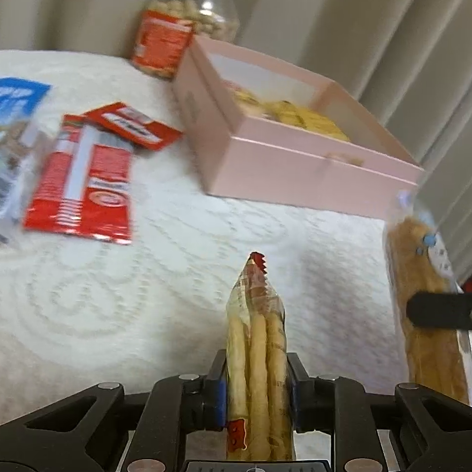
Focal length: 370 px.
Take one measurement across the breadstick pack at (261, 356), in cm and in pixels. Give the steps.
True span ≈ 2.0 cm
Opposite edges: (226, 356), (286, 356)
Span in the image = 286 - 226 = 60 px
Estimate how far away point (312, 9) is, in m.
0.442
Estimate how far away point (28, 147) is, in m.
0.194
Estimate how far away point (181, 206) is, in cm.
24.5
